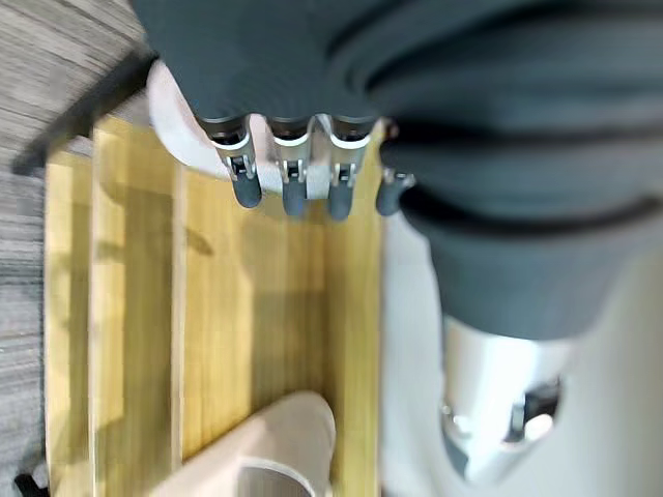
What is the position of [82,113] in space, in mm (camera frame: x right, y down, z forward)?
(-255, -155, 317)

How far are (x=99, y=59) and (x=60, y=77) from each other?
0.258ft

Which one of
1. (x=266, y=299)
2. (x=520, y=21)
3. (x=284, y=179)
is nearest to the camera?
(x=520, y=21)

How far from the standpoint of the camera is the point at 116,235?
0.36 meters

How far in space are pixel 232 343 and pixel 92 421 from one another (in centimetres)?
20.1

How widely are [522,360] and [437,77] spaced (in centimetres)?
5.9

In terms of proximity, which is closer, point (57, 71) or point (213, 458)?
point (213, 458)

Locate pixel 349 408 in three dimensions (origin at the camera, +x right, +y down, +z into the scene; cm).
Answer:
(1.3, 16.9, 38.8)

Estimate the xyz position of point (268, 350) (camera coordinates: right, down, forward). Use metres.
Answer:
(-0.073, 0.085, 0.332)

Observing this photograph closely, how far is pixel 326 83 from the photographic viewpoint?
69 millimetres

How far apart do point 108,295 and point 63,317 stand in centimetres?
17.5

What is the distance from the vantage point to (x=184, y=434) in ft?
0.84

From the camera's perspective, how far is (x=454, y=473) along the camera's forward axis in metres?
0.36

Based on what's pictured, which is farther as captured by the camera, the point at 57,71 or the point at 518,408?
the point at 57,71

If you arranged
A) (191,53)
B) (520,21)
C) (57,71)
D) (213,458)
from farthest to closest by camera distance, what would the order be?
(57,71)
(213,458)
(191,53)
(520,21)

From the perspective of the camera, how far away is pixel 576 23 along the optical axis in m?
0.04

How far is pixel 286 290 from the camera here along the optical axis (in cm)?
35.3

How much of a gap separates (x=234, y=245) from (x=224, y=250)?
12 millimetres

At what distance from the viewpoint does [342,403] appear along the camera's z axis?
0.39 meters

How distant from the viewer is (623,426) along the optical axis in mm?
287

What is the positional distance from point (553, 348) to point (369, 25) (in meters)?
0.07

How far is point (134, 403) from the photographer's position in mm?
375
